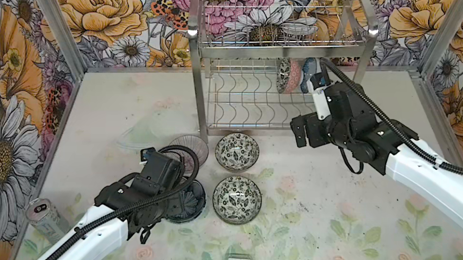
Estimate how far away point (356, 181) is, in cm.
97.2
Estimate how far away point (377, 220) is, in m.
0.91
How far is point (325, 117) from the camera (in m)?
0.74
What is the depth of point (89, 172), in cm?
97.5
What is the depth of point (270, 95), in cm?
111.8
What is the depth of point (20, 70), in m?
0.93
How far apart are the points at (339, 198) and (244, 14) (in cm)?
59.5
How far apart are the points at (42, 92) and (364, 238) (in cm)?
94.6
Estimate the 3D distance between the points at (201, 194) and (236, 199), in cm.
9.0
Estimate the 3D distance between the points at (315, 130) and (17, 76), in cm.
74.7
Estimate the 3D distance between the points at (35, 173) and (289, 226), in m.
0.70
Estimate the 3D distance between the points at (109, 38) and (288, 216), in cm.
77.4
